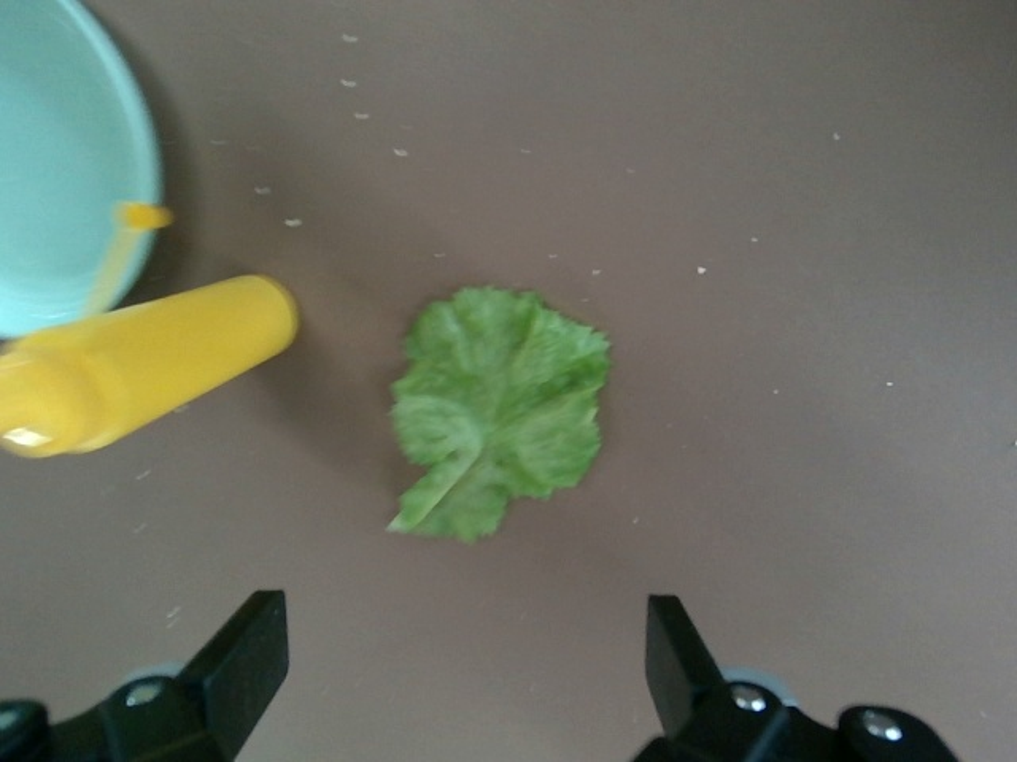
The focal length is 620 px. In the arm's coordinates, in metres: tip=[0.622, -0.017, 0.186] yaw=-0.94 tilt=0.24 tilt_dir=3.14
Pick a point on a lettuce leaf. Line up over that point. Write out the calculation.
Lettuce leaf: at (496, 397)
Going straight down, the gripper lands at: (535, 396)
Error right in the picture ≈ -0.021 m
Error up in the picture ≈ -0.001 m
Picture right, in the arm's axes = (cos(yaw), sin(yaw)) = (cos(-0.94), sin(-0.94)) = (0.590, -0.808)
Picture up, in the arm's axes = (-sin(yaw), cos(yaw)) = (0.808, 0.590)
Move = error right * picture right + error up * picture up = -0.021 * (0.590, -0.808) + (-0.001) * (0.808, 0.590) = (-0.013, 0.016) m
New position = tip + move = (0.622, -0.017) + (-0.013, 0.016) = (0.609, -0.001) m
Distance to move = sqrt((-0.013)^2 + 0.016^2) = 0.021 m
Lined up already (within 0.02 m)? 0.021 >= 0.02, so no
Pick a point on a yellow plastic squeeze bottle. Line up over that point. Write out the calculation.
Yellow plastic squeeze bottle: at (86, 381)
Going straight down, the gripper lands at: (535, 396)
Error right in the picture ≈ -0.144 m
Error up in the picture ≈ 0.044 m
Picture right, in the arm's axes = (cos(yaw), sin(yaw)) = (cos(-0.94), sin(-0.94)) = (0.590, -0.808)
Picture up, in the arm's axes = (-sin(yaw), cos(yaw)) = (0.808, 0.590)
Move = error right * picture right + error up * picture up = -0.144 * (0.590, -0.808) + 0.044 * (0.808, 0.590) = (-0.049, 0.142) m
New position = tip + move = (0.622, -0.017) + (-0.049, 0.142) = (0.573, 0.125) m
Distance to move = sqrt((-0.049)^2 + 0.142^2) = 0.150 m
Lined up already (within 0.02 m)? 0.150 >= 0.02, so no
